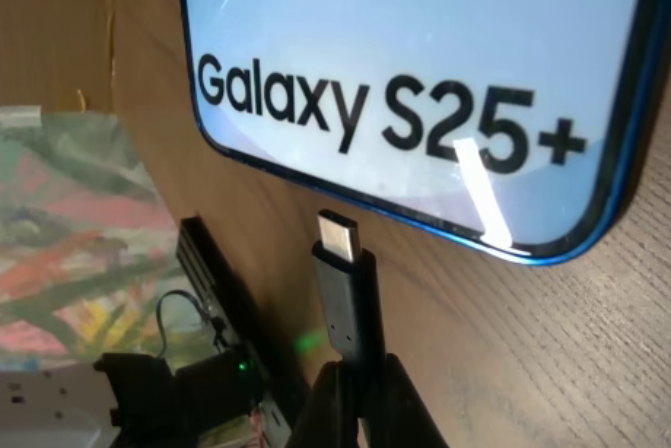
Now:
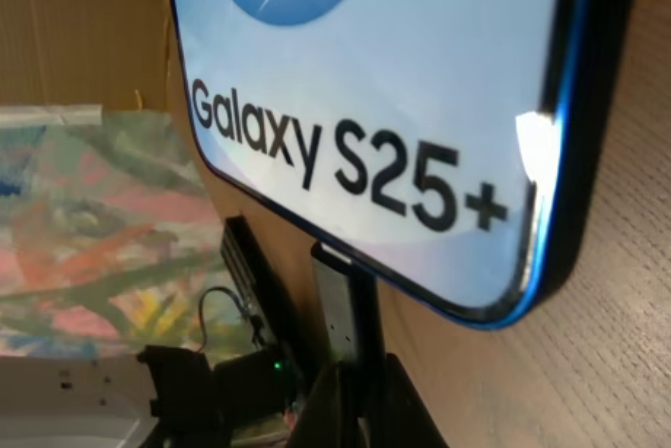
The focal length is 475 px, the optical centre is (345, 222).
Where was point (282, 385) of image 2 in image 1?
[247, 386]
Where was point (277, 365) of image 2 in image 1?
[242, 366]
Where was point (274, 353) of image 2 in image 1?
[239, 354]
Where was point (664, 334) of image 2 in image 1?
[623, 305]
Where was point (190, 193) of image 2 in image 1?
[139, 197]
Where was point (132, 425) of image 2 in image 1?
[91, 437]
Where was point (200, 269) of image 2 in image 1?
[152, 276]
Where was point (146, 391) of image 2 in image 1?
[106, 401]
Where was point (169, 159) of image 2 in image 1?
[116, 162]
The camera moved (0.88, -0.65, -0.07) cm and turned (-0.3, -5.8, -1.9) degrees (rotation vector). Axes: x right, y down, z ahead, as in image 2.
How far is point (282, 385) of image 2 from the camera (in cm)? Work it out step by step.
Match in image 1: (247, 386)
Lens distortion: small
With the camera's turn undone = (247, 386) rotated by (0.3, 5.8, 1.9) degrees = (291, 378)
Disparity in x = 291 - 282 = 9 px, too small to triangulate
Depth by eye ~ 44.0 cm
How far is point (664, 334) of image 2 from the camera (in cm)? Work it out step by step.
Match in image 1: (623, 305)
Lens distortion: small
With the camera's turn undone = (623, 305) rotated by (0.3, 5.8, 1.9) degrees = (688, 319)
Disparity in x = 688 - 664 = 24 px
Pixels from centre = 688 - 345 = 343 px
Depth = (focal length * move right - pixels from centre * move ahead) / disparity = (475 * 0.88 - 343 * (-0.07)) / 24 = (418 - (-24.01)) / 24 = 442.01 / 24 = 18.4 cm
